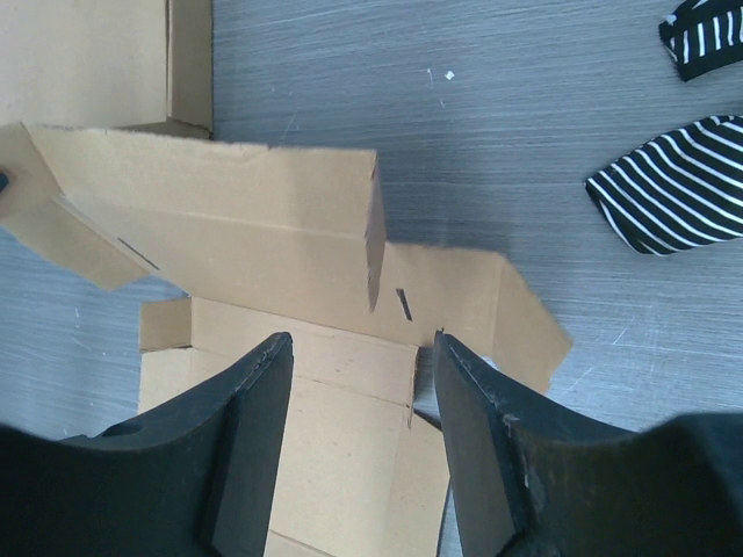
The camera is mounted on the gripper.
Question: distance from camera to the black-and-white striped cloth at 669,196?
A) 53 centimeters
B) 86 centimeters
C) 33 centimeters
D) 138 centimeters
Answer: C

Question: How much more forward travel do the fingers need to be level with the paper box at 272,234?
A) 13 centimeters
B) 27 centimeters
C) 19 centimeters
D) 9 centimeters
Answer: A

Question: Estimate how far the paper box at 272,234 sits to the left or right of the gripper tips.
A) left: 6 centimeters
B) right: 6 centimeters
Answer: A

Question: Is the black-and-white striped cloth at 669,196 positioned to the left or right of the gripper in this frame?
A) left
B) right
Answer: B

